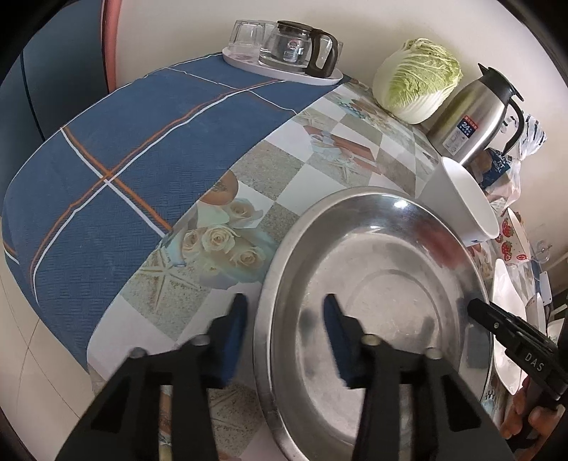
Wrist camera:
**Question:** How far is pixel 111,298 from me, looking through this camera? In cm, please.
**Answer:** 10 centimeters

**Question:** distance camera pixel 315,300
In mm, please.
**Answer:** 140 millimeters

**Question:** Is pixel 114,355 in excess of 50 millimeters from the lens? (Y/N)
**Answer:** Y

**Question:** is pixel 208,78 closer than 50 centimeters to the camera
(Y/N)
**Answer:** Y

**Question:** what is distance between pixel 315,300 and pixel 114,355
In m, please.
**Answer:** 0.14 meters

